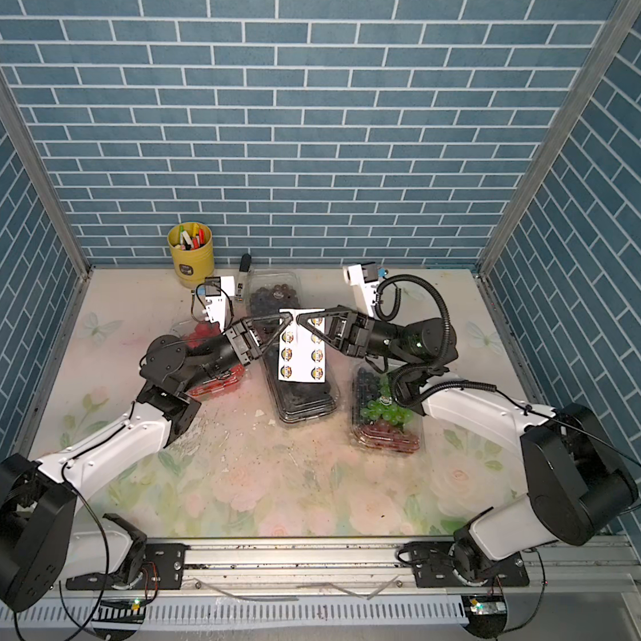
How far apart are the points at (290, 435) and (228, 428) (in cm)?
13.7
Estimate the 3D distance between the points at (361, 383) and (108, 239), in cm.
80.1
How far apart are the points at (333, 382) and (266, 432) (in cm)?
18.8
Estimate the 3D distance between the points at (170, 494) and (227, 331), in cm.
42.4
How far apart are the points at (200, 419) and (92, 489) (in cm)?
45.4
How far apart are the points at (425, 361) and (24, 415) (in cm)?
89.7
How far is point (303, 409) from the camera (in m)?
0.853
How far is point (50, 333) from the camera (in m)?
1.098
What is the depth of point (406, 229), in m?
1.177
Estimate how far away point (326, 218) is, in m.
1.156
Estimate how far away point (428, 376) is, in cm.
64.3
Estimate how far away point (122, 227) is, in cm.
116.8
